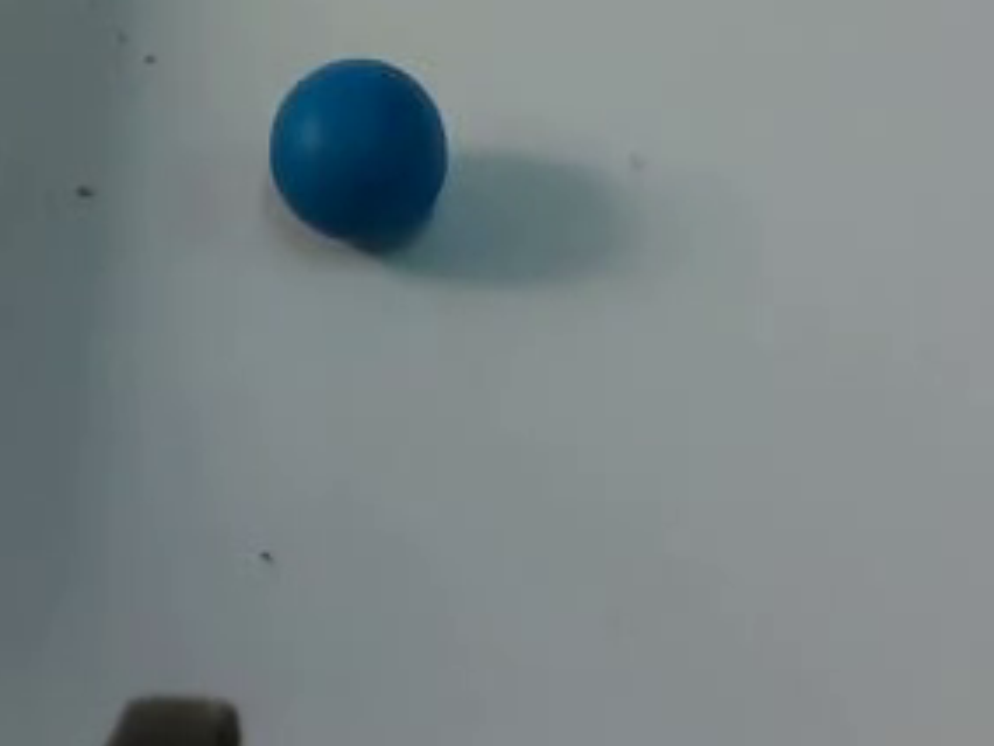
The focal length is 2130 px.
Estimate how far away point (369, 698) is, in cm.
41.4
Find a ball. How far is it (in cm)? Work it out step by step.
Position in the image: (358, 155)
Opposite edges: (360, 61), (360, 250)
Size in the image = 250 - 61 = 189 px
Real size ~ 4.3 cm
Depth = focal length * real size / size in the image = 2130 * 4.3 / 189 = 48.5 cm
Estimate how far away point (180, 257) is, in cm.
49.3
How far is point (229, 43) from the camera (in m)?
0.54
